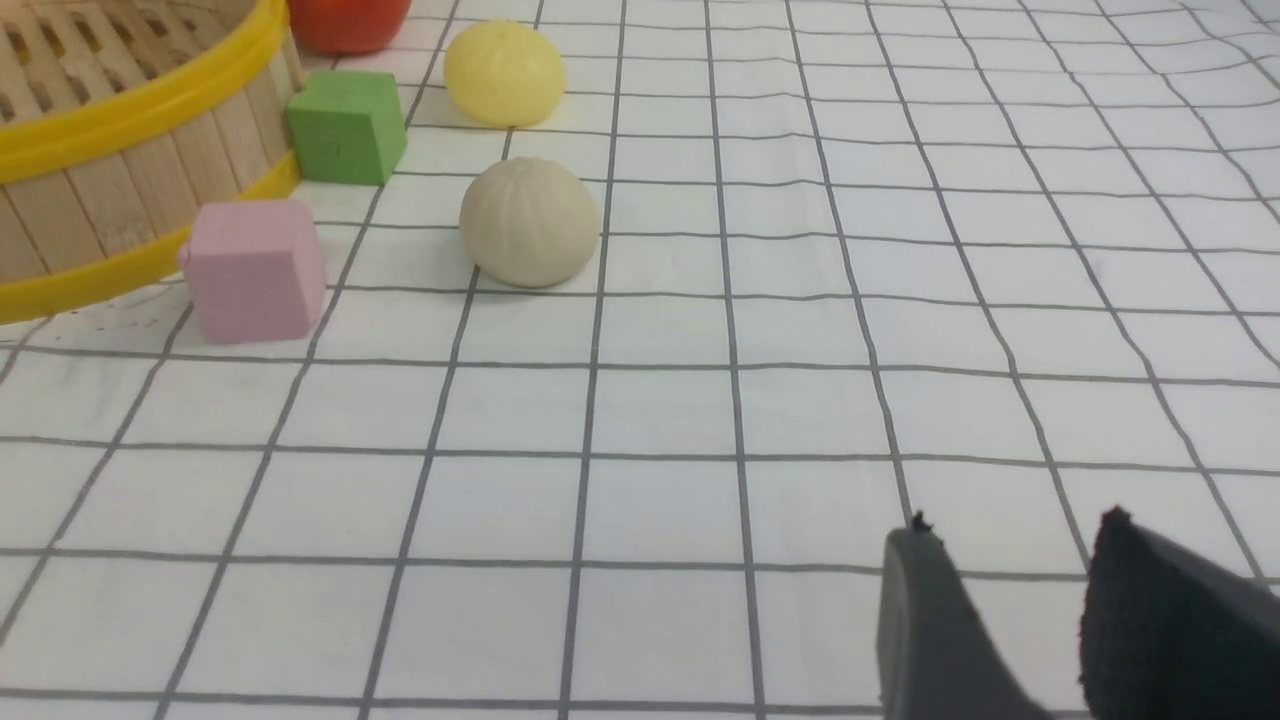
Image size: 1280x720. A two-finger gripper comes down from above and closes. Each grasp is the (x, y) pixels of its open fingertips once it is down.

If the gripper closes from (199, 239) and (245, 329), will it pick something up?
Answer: No

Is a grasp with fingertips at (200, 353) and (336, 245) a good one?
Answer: Yes

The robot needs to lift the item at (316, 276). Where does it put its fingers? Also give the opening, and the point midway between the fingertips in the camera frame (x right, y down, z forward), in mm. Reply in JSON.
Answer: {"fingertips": [[184, 296], [353, 290]], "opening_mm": 57, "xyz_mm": [-137, -29, 320]}

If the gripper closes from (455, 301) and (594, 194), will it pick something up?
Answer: Yes

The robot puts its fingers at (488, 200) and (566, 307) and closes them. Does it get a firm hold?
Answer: Yes

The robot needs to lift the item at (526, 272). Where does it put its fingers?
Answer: [[426, 224], [641, 272]]

